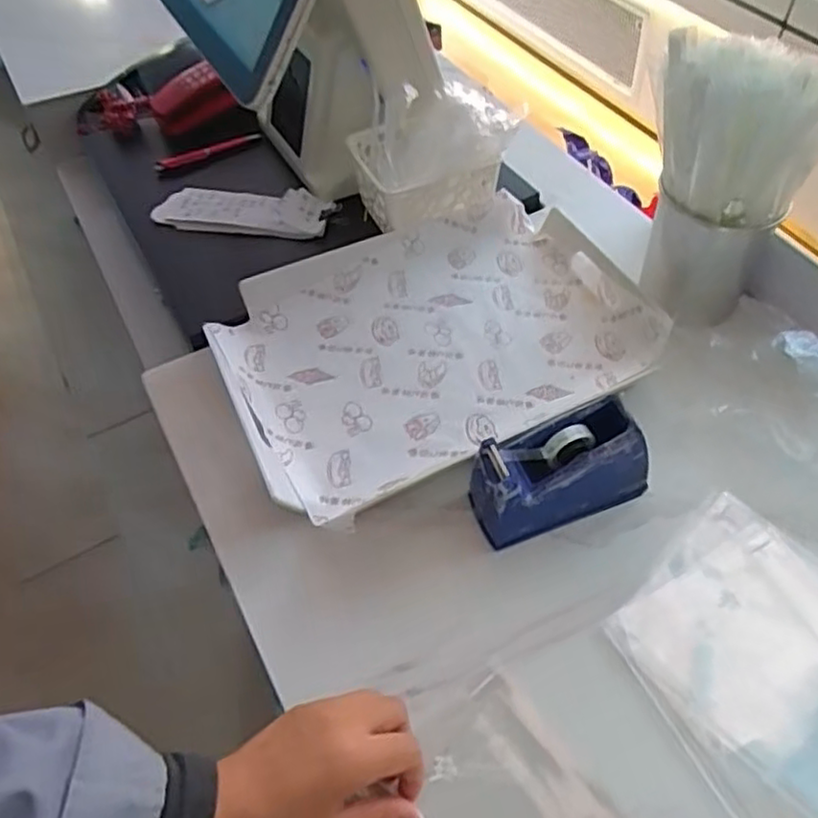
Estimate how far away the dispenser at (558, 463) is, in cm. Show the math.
Endpoints: (470, 504), (645, 439)
True size ≈ 14.5 cm
Apparent size = √((645 - 470)² + (504 - 439)²) = 187 px
Focal length ≈ 680 px
Distance from the camera = focal length × true size / apparent size = 680 × 14.5 / 187 = 52.7 cm
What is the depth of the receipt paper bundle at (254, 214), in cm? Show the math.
Endpoints: (151, 211), (330, 214)
True size ≈ 19.8 cm
Apparent size = √((330 - 151)² + (214 - 211)²) = 179 px
Distance from the camera = focal length × true size / apparent size = 680 × 19.8 / 179 = 75.2 cm
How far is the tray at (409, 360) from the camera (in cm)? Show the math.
Endpoints: (270, 496), (661, 313)
True size ≈ 40.7 cm
Apparent size = √((661 - 270)² + (496 - 313)²) = 432 px
Distance from the camera = focal length × true size / apparent size = 680 × 40.7 / 432 = 64.1 cm
